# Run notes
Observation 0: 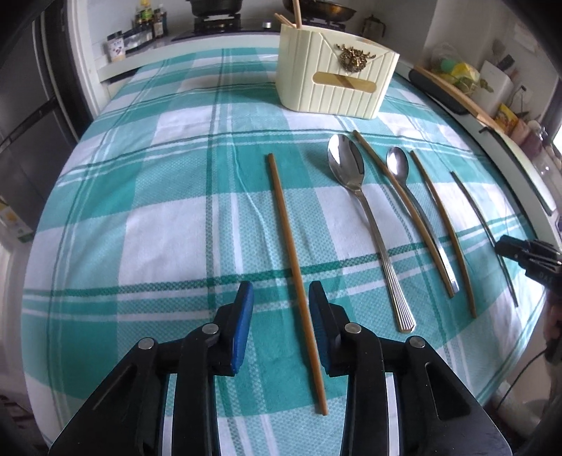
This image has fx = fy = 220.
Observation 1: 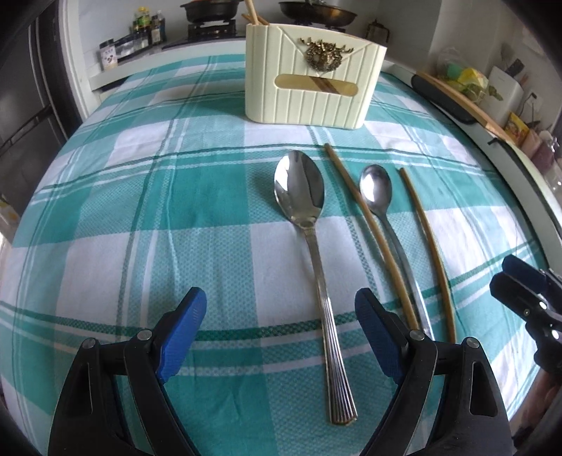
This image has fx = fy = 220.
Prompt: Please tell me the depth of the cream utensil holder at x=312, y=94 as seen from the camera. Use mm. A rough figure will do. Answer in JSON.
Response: {"value_mm": 210}

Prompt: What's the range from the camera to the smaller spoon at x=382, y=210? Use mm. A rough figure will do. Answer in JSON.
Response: {"value_mm": 176}

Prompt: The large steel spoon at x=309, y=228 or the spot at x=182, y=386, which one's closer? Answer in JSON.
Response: {"value": "spot at x=182, y=386"}

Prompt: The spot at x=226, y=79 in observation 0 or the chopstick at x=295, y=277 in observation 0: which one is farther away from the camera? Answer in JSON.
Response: {"value": "spot at x=226, y=79 in observation 0"}

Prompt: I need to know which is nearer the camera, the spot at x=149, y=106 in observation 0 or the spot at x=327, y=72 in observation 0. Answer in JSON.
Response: {"value": "spot at x=327, y=72 in observation 0"}

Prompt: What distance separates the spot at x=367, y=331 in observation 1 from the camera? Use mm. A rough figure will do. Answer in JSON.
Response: {"value_mm": 94}

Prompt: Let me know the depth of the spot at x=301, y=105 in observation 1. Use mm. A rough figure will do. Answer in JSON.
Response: {"value_mm": 223}

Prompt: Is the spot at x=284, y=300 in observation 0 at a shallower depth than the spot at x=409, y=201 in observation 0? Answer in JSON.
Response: {"value": true}

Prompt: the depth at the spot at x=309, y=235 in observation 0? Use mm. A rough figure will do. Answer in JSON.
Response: {"value_mm": 172}

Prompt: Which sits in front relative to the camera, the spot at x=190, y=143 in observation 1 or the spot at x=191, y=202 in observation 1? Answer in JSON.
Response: {"value": "spot at x=191, y=202 in observation 1"}

